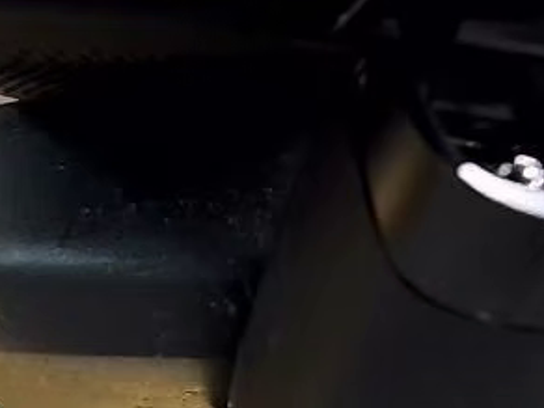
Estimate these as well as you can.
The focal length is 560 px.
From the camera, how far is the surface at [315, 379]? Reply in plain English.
It's roughly 71 millimeters from the lens.
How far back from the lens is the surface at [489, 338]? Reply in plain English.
64 millimeters.
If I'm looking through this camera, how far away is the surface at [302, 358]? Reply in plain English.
72 millimeters from the camera.
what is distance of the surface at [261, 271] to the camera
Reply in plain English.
Roughly 75 millimeters from the viewpoint.
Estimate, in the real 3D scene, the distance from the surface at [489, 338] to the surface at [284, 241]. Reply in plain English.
Best guess: 25 millimeters.
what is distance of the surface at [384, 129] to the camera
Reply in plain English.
61 millimeters from the camera.
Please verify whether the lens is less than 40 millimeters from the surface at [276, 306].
No.
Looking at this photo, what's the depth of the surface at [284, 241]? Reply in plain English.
Maybe 72 millimeters.
